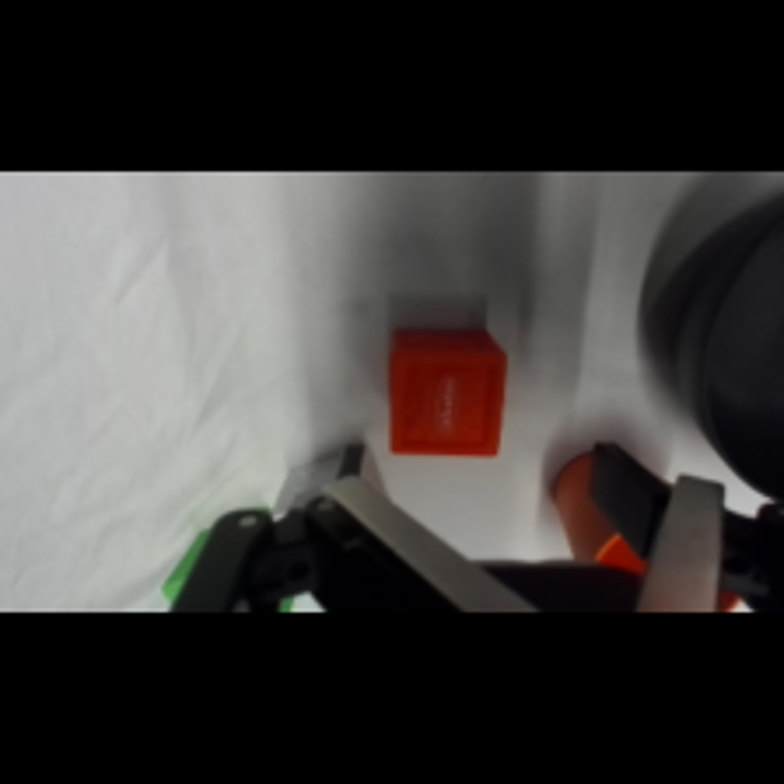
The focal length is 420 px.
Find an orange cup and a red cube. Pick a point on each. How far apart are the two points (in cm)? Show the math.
Orange cup: pixel (579, 505), depth ≈ 24.3 cm
Red cube: pixel (446, 390), depth ≈ 21.4 cm
Difference across the image ≈ 10.3 cm
Depth difference = 24.3 − 21.4 = 2.9 cm
Distance = √(difference across the image² + depth difference²) = √(10.3² + 2.9²) = 10.7 cm
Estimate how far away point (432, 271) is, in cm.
23.9
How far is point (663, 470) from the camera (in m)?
0.277
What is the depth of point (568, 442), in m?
0.271
